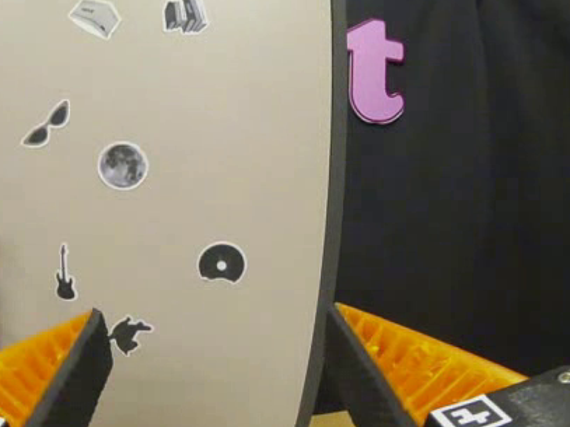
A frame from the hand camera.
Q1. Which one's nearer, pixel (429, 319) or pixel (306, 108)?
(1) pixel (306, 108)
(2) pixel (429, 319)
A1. 1

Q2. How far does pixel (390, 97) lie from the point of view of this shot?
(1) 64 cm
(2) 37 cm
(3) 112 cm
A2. 3

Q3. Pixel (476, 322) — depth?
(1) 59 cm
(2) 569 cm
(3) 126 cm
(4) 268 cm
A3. 3

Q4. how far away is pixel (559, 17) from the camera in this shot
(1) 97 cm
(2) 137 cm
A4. 1

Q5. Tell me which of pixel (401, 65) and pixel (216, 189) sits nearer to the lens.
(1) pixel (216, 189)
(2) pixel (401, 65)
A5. 1

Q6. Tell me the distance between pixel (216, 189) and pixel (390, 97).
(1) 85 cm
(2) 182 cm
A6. 1

